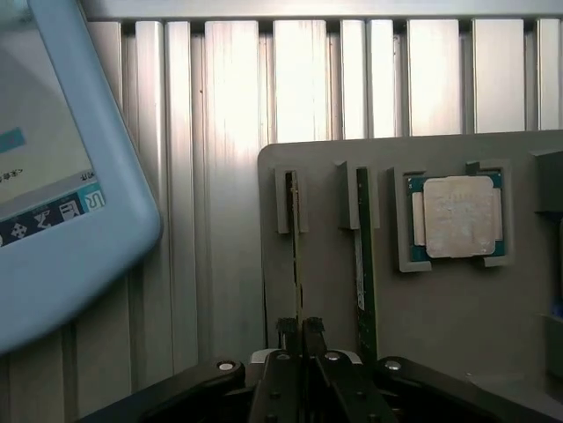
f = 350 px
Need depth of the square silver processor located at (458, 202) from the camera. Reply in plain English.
Along the camera's viewing axis, the square silver processor located at (458, 202) is 18.4 cm out.
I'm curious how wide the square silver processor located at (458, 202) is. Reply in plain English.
A gripper closing on the square silver processor located at (458, 202) needs an opening of about 3.9 cm.
